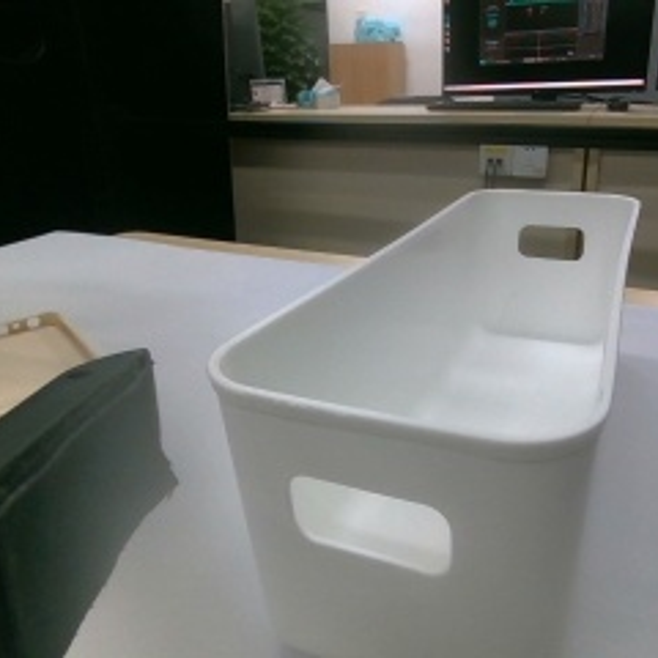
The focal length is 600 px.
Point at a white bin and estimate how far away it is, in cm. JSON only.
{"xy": [415, 390], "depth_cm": 30.5}
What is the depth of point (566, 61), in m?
1.696
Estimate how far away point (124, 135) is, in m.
1.540
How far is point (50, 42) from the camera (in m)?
1.455
